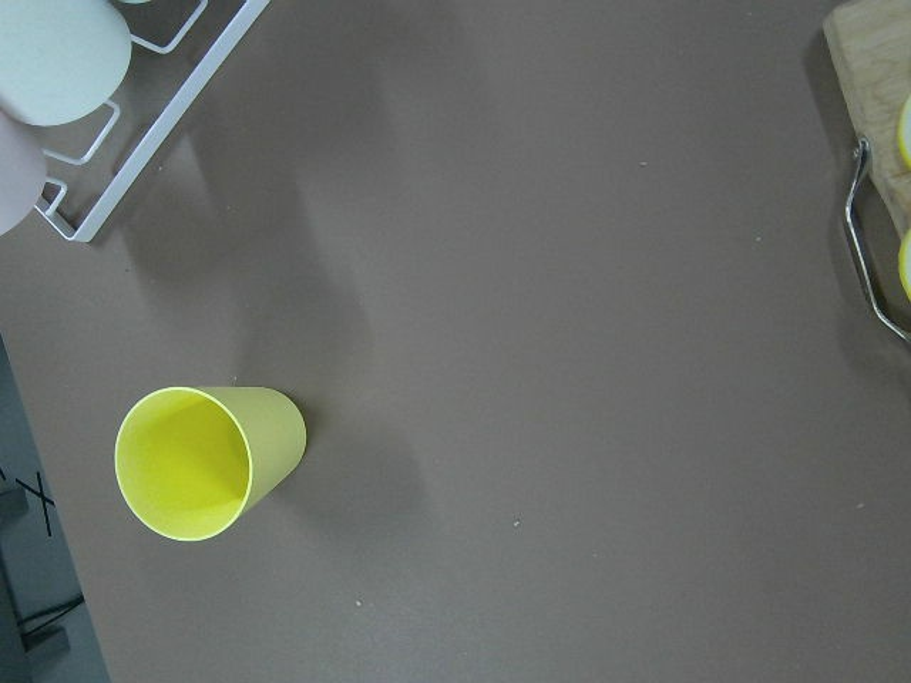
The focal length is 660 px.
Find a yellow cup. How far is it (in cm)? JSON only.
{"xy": [199, 458], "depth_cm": 38.3}
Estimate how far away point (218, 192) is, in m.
0.402
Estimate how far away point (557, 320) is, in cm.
36.1
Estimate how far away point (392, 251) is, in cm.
38.0
